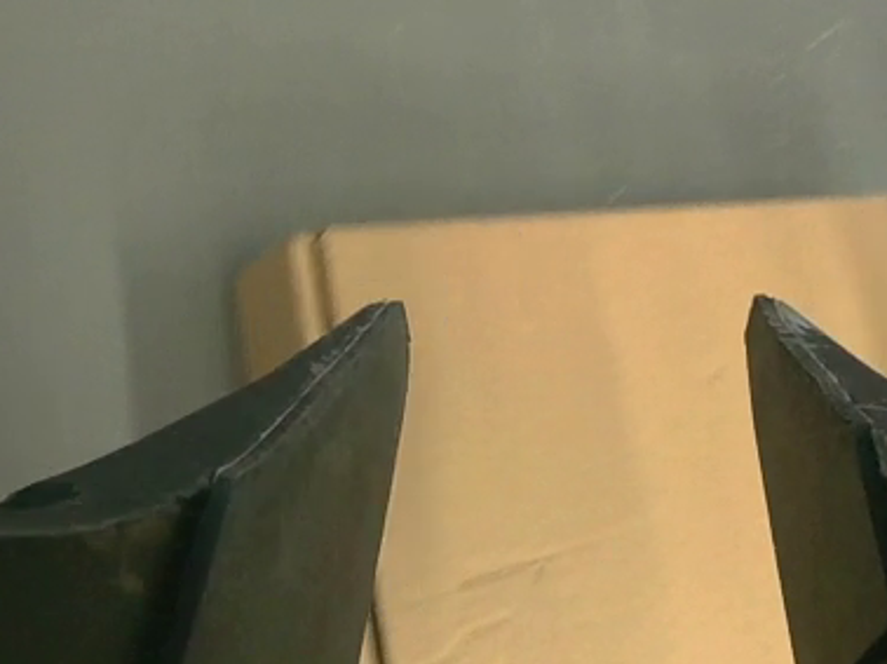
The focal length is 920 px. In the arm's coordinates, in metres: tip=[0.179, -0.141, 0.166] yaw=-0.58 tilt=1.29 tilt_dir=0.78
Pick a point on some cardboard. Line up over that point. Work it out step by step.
Cardboard: pixel (580, 608)
Going straight down, the gripper lands at: (263, 418)
Error right in the picture ≈ 0.071 m
Error up in the picture ≈ -0.050 m
Picture right, in the arm's axes = (cos(yaw), sin(yaw)) = (cos(-0.58), sin(-0.58)) = (0.836, -0.548)
Picture up, in the arm's axes = (-sin(yaw), cos(yaw)) = (0.548, 0.836)
Move = error right × picture right + error up × picture up = 0.071 × (0.836, -0.548) + (-0.050) × (0.548, 0.836) = (0.032, -0.081) m
Goal = tip + move = (0.179, -0.141) + (0.032, -0.081) = (0.211, -0.222) m
Distance to move = √(0.032² + (-0.081)²) = 0.087 m
Lined up before moving (within 0.02 m)? 0.087 ≥ 0.02, so no
